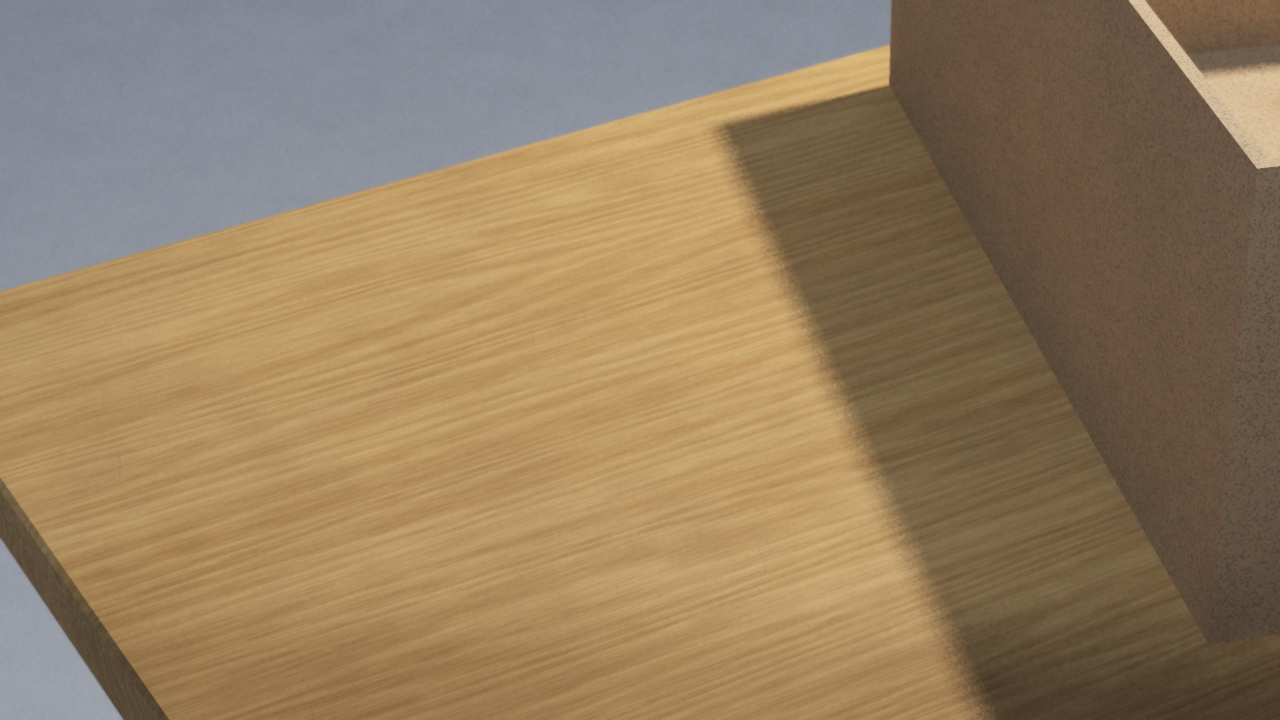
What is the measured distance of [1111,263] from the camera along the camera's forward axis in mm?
1003

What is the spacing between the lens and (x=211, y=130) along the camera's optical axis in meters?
2.67

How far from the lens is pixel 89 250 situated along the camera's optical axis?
248.8 cm

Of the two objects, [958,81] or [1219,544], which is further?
[958,81]

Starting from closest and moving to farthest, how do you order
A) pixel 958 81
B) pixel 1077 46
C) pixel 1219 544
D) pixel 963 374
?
pixel 1219 544, pixel 1077 46, pixel 963 374, pixel 958 81

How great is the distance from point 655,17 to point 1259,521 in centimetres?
196.5

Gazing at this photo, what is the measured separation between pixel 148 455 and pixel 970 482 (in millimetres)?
286

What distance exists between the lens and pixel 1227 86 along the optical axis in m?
1.27

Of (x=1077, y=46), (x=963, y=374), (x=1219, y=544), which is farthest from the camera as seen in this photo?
(x=963, y=374)

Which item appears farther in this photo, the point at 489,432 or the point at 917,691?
the point at 489,432

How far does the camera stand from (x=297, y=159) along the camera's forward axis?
8.587 ft

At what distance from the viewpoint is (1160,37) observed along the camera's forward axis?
0.93 metres

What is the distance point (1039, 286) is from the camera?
3.577ft

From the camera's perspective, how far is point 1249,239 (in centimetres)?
87.0

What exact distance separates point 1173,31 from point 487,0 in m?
1.65

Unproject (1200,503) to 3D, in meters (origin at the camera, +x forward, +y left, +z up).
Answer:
(0.940, -0.175, -0.045)

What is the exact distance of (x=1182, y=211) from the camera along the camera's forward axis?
92.6 cm

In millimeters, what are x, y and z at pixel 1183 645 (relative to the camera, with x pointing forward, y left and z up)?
(947, -171, -90)

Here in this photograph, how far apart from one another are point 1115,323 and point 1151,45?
0.360 feet

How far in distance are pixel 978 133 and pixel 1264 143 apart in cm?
14.6

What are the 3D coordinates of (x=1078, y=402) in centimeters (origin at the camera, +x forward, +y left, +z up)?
(105.8, -15.4, -1.5)

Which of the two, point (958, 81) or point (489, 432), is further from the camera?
point (958, 81)

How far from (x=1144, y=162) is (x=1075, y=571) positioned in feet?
0.45
